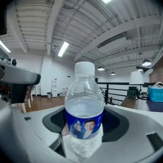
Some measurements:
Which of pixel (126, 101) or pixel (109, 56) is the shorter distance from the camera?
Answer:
Pixel (126, 101).
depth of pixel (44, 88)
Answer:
About 245 cm.
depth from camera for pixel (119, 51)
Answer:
About 212 cm.
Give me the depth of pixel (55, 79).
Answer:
About 268 cm.
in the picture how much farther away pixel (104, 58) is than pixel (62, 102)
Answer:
About 90 cm.
